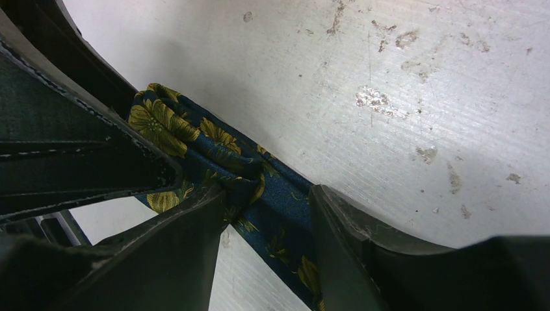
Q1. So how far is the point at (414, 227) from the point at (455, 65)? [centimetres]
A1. approx 7.5 centimetres

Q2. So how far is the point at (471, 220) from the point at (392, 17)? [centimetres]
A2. approx 10.1 centimetres

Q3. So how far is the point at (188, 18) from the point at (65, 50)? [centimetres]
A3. approx 8.9 centimetres

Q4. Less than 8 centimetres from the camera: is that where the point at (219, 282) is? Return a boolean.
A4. false

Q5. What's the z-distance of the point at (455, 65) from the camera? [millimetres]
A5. Close to 125 millimetres.

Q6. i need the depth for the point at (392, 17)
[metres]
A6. It's roughly 0.139 metres from the lens.

